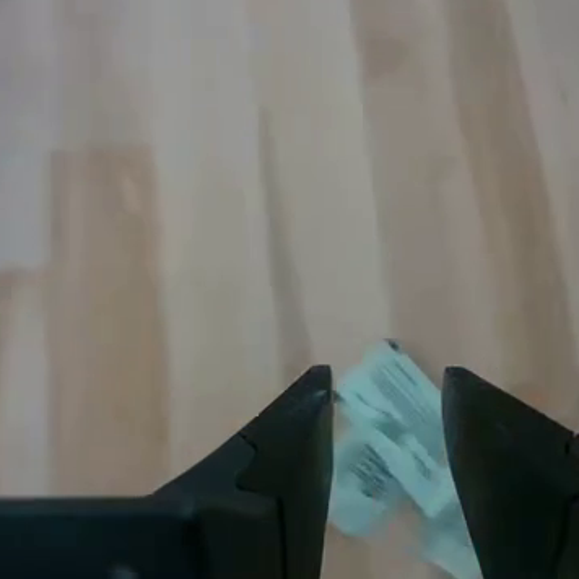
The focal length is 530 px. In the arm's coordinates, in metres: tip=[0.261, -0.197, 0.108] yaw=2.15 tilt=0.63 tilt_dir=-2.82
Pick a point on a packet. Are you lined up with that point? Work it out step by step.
Packet: pixel (384, 439)
Where the gripper would land if it went straight down: (322, 410)
Gap right in the image: about 0.023 m
Gap up in the image: about -0.011 m
Image right, in the arm's axes = (cos(yaw), sin(yaw)) = (cos(2.15), sin(2.15)) = (-0.547, 0.837)
Image up, in the arm's axes = (-sin(yaw), cos(yaw)) = (-0.837, -0.547)
Move = gap right * image right + gap up * image up = 0.023 * (-0.547, 0.837) + (-0.011) * (-0.837, -0.547) = (-0.003, 0.025) m
Target = tip + move = (0.261, -0.197) + (-0.003, 0.025) = (0.258, -0.172) m
Distance to move = sqrt((-0.003)^2 + 0.025^2) = 0.025 m
Lined up (within 0.02 m)? 0.025 >= 0.02, so no
